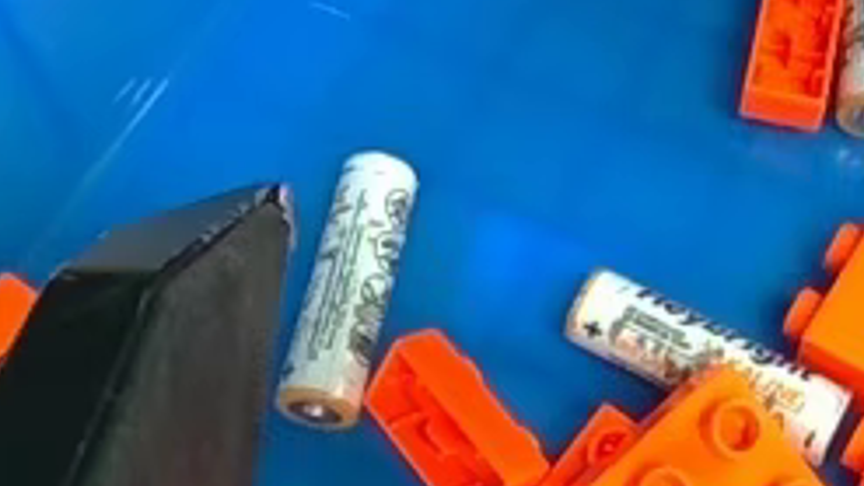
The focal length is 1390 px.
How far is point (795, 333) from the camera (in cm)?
22.4
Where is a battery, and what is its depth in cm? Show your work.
Position in the image: (358, 256)
Edge pixels: (311, 425), (384, 155)
Size in pixels = √((384 − 311)² + (425 − 155)²) = 280 px
True size ≈ 4.7 cm
Depth = focal length × true size ÷ size in pixels = 1390 × 4.7 ÷ 280 = 23.3 cm
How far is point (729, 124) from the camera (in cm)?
25.6
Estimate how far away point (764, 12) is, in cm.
25.6
